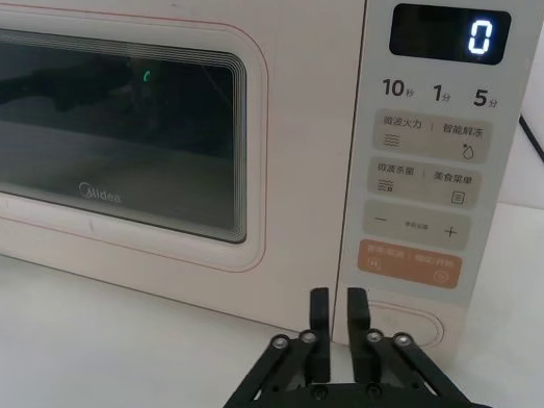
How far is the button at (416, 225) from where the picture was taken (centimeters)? 23.0
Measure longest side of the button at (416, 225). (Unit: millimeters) 58
